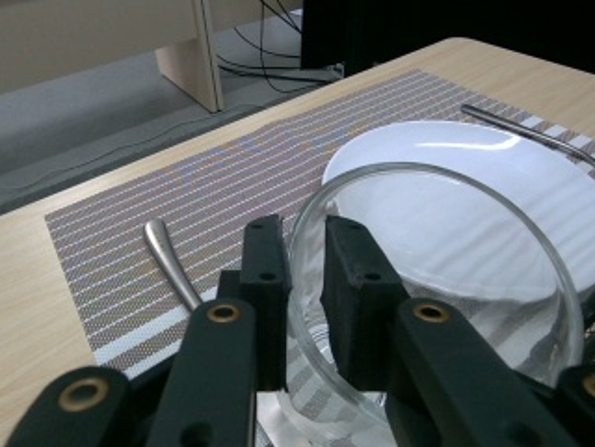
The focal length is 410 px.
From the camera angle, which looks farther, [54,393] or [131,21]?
[131,21]

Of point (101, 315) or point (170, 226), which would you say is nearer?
point (101, 315)

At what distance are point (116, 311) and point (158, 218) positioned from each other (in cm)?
8.3

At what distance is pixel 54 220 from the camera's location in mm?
315

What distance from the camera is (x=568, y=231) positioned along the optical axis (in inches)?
11.47

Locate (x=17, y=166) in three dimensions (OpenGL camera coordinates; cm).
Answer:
(-109.2, 22.2, -149.3)

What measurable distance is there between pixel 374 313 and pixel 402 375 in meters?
0.012

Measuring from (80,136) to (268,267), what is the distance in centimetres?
185.0

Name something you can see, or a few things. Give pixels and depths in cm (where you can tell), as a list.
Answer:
- spoon (170, 259): 27.7 cm
- striped placemat (250, 176): 35.4 cm
- clear glass (436, 280)

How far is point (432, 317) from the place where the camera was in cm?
7.4

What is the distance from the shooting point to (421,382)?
0.063 meters

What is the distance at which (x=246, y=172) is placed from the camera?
0.358 meters

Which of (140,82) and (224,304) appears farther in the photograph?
(140,82)

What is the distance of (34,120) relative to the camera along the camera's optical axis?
176.0 centimetres

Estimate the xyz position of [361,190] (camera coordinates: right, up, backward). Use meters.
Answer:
(0.025, 0.013, -0.163)

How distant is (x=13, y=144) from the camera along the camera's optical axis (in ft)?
5.292

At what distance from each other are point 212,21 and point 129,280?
152.4cm

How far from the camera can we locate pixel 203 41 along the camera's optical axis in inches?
61.12
